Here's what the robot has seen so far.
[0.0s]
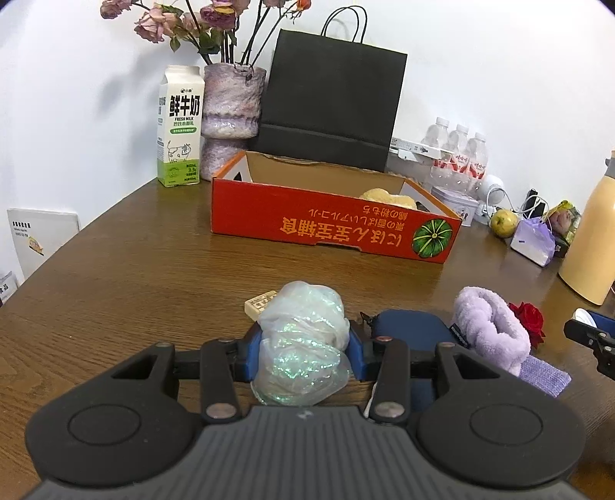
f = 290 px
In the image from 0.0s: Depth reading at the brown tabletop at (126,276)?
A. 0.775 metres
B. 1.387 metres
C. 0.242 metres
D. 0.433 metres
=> C.
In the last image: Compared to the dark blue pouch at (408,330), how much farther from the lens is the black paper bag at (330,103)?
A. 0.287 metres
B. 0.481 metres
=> A.
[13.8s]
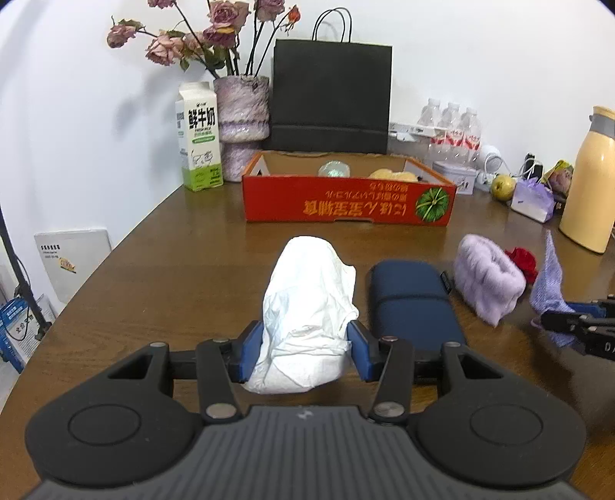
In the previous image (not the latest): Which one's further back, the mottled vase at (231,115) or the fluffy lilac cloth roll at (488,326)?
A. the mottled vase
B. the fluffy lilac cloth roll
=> A.
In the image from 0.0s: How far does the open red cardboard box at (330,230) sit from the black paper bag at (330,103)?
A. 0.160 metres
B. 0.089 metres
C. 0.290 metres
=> C.
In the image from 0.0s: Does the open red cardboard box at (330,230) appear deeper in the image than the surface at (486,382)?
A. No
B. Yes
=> B.
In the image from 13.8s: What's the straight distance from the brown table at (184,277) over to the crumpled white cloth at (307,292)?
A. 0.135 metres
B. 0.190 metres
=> B.
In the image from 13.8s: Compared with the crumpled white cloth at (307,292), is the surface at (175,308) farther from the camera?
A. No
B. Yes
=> B.
